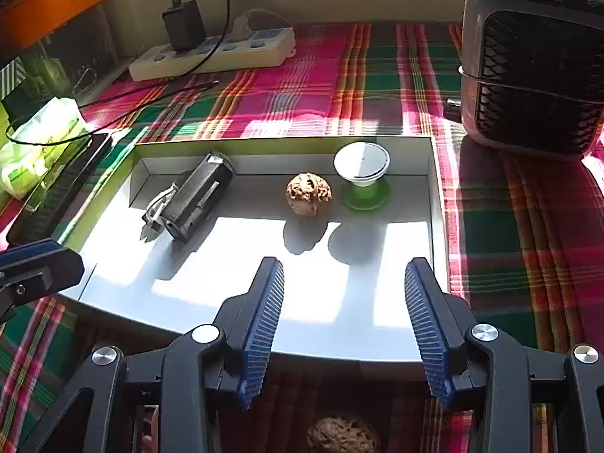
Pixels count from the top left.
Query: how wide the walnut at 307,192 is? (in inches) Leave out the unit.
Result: 1.1
